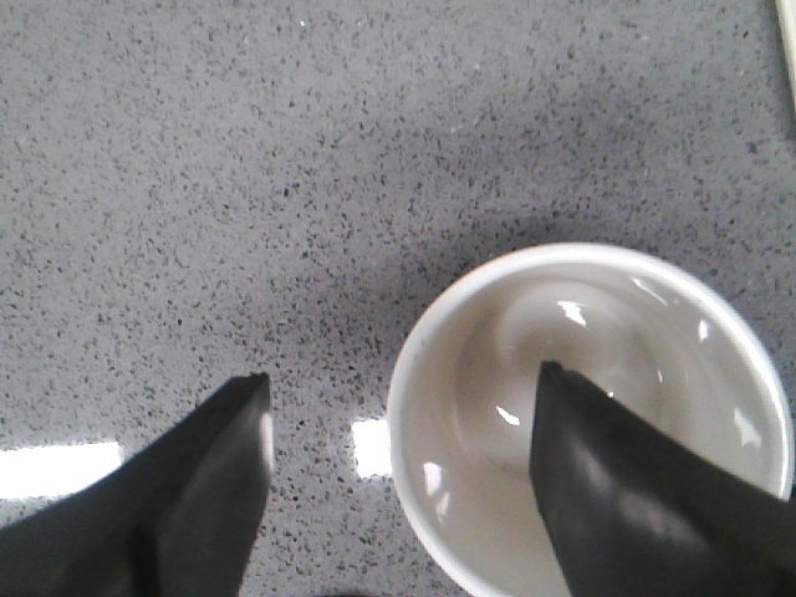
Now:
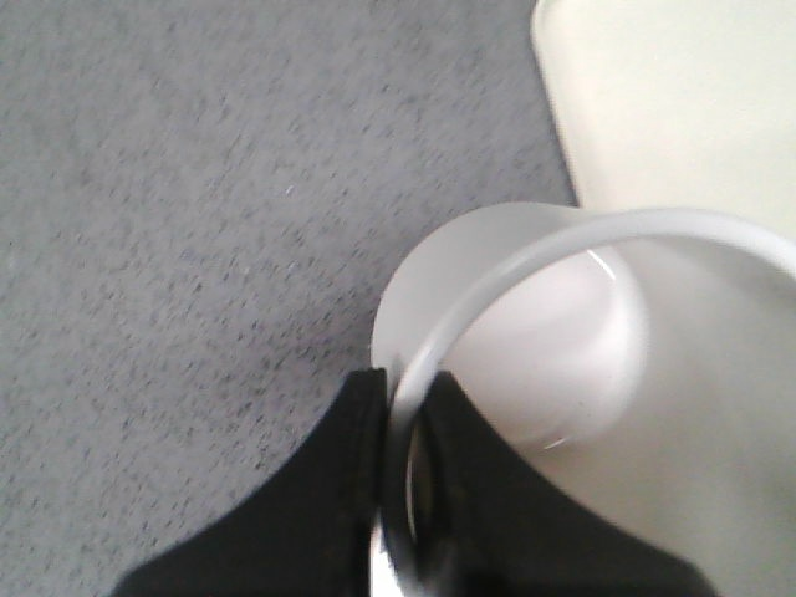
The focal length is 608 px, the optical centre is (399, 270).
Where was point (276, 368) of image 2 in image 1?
[331, 149]
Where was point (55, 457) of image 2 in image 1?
[66, 224]
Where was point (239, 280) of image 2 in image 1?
[294, 34]
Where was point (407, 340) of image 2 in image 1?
moved
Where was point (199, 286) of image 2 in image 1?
[245, 38]
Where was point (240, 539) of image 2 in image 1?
on the gripper
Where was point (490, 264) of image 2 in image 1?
moved
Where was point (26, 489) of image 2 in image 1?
[33, 257]
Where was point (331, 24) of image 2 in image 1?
out of view
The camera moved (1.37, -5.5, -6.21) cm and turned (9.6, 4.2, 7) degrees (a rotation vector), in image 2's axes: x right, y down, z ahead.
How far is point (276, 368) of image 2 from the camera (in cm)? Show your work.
Same point in image 1: (331, 149)
Lens distortion: small
Without the rotation = (331, 149) rotated by (-9.6, -4.2, -7) degrees = (279, 263)
Shift in y = 263 - 368 = -105 px
Pixels from centre = 263 - 270 = -7 px
Depth = (focal length × move down - pixels from centre × move ahead) / shift = (608 × (-5.5) - (-7) × (-6.21)) / (-105) = (-3344 - 43.47) / (-105) = -3387.47 / (-105) = 32.3 cm
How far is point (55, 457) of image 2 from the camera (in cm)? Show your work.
Same point in image 1: (66, 224)
Lens distortion: small
Without the rotation = (66, 224) rotated by (-9.6, -4.2, -7) degrees = (6, 372)
Shift in y = 372 - 457 = -85 px
Pixels from centre = 372 - 270 = 102 px
Depth = (focal length × move down - pixels from centre × move ahead) / shift = (608 × (-5.5) - 102 × (-6.21)) / (-85) = (-3344 - (-633.42)) / (-85) = -2710.58 / (-85) = 31.9 cm
